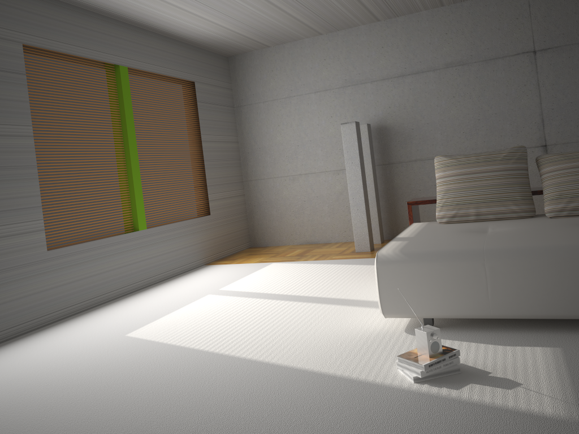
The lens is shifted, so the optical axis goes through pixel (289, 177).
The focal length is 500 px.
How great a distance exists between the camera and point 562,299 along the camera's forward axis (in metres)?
2.86

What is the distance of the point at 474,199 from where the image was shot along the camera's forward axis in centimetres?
424

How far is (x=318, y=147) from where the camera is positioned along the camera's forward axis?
7634 mm

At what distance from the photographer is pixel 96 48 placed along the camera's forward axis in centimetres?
548

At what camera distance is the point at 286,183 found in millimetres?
7878

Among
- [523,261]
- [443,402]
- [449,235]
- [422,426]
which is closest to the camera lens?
[422,426]

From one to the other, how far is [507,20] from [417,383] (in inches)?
218

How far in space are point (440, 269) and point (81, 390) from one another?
226 cm

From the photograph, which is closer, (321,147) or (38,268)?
(38,268)

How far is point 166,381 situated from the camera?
2.89 metres

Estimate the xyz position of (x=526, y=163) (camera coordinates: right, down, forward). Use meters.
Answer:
(2.05, -0.12, 4.33)

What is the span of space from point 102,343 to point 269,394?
1.82 m

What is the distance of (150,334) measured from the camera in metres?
3.86

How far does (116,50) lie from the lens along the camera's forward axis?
576 cm

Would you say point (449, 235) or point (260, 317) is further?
point (260, 317)

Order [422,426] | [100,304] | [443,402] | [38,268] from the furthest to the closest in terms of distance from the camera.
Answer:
[100,304], [38,268], [443,402], [422,426]

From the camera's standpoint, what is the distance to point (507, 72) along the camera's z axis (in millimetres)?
6548

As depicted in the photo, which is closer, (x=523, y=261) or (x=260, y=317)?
(x=523, y=261)

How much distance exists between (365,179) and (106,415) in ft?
15.2

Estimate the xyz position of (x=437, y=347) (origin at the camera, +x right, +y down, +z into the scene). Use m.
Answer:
(0.75, 0.87, 2.55)

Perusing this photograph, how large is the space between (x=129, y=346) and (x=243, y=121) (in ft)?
16.4

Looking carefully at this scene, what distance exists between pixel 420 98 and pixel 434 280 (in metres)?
4.34

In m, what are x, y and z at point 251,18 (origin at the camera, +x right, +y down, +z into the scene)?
(-0.49, -2.02, 6.36)
